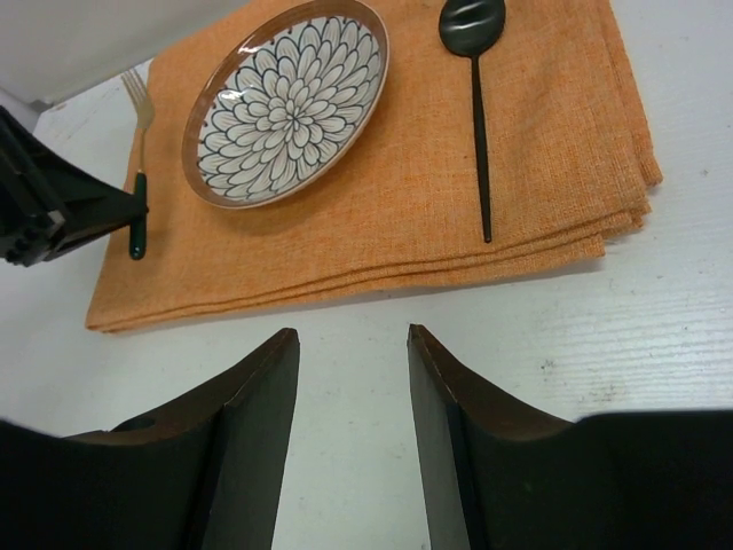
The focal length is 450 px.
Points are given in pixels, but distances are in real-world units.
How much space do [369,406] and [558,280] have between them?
5.36 inches

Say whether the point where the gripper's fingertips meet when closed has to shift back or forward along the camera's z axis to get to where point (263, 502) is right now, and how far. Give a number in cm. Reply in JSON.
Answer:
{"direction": "back", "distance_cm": 5.4}

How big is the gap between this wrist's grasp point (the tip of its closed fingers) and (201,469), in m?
0.090

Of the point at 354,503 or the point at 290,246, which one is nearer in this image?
the point at 354,503

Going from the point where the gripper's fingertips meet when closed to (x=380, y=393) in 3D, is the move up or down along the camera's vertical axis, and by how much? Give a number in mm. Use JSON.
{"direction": "down", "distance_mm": 53}

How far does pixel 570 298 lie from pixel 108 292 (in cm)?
38.4

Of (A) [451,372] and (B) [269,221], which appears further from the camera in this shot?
(B) [269,221]

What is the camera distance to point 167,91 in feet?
1.637

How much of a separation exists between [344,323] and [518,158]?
0.509 feet

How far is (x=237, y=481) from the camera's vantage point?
77 millimetres

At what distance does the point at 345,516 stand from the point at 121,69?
0.665m

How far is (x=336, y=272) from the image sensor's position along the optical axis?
0.302m

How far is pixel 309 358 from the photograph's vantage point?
0.316 meters

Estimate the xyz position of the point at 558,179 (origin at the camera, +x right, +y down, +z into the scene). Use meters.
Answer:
(0.106, -0.055, 0.251)

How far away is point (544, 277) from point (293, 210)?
0.198 m

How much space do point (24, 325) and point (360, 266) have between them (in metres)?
0.440

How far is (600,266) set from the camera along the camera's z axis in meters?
0.250

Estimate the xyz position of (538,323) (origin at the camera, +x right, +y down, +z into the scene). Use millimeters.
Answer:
(96, 26, 255)

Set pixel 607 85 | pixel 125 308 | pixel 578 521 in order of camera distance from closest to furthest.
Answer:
1. pixel 578 521
2. pixel 607 85
3. pixel 125 308

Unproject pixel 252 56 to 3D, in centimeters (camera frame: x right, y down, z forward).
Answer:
(-10.9, -20.8, 42.3)

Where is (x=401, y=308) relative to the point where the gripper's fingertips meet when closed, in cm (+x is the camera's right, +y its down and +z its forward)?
(2.7, 0.1, 14.8)

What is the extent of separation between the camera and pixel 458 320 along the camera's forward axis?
10.90 inches

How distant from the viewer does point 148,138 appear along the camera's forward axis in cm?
48.3

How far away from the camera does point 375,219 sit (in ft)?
1.012

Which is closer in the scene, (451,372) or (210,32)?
(451,372)

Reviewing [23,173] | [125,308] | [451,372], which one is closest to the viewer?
[451,372]

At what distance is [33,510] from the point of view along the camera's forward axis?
0.036 meters
